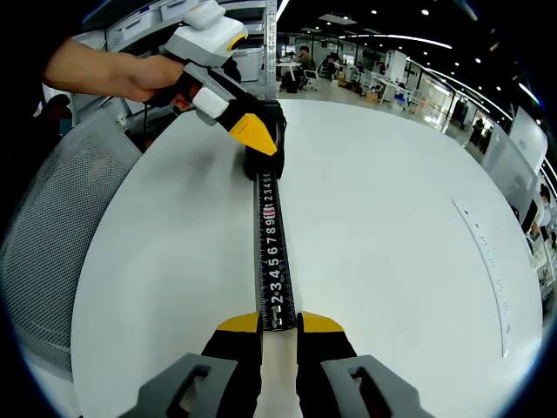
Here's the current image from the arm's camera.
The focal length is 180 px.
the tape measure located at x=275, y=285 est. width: 2.4 centimeters
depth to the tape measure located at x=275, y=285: 12.5 centimeters
